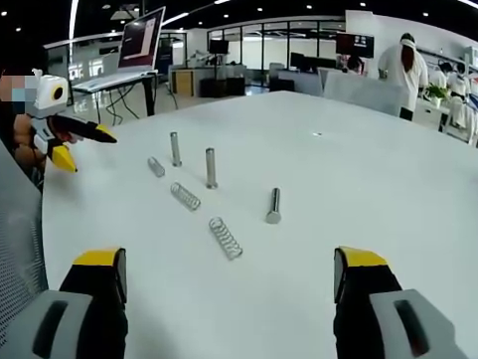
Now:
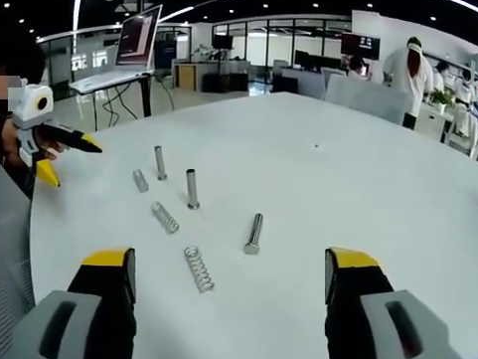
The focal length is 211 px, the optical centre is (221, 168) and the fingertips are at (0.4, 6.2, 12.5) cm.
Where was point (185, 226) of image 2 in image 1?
[206, 202]
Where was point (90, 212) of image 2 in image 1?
[108, 196]
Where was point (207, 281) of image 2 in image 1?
[235, 248]
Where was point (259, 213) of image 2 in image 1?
[276, 187]
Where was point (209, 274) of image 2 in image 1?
[237, 241]
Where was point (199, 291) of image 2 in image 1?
[227, 259]
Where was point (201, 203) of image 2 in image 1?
[218, 184]
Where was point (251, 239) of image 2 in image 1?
[273, 208]
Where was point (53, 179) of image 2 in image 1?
[70, 164]
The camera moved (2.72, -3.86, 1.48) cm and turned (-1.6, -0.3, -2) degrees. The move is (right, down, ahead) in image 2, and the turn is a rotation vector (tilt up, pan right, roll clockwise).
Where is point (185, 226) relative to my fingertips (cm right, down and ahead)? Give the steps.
In image 1: (206, 202)
Lens distortion: small
Corrected for the turn = (206, 202) rotated by (1.6, 0.3, 2) degrees = (206, 195)
Parallax in y = 195 - 226 = -31 px
Pixels from centre = 195 - 168 = 27 px
Depth = (focal length * move down - pixels from centre * move ahead) / parallax = (211 * (-3.86) - 27 * 1.48) / (-31) = (-814.46 - 39.96) / (-31) = -854.42 / (-31) = 27.6 cm
Right of the camera: about -4.8 cm
Down from the camera: about 7.8 cm
Offset = (right, down, depth) - fingertips = (-4.8, 7.8, 27.6) - (0.4, 6.2, 12.5) = (-5.2, 1.6, 15.1) cm
Would the fingertips close on that exact spot? no
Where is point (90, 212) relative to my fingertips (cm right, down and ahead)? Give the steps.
In image 1: (108, 196)
Lens distortion: too large to triangulate
Estimated depth: about 28.3 cm
Right of the camera: about -20.6 cm
Down from the camera: about 7.0 cm
Offset = (right, down, depth) - fingertips = (-20.6, 7.0, 28.3) - (0.4, 6.2, 12.5) = (-21.0, 0.8, 15.8) cm
Would the fingertips close on that exact spot? no
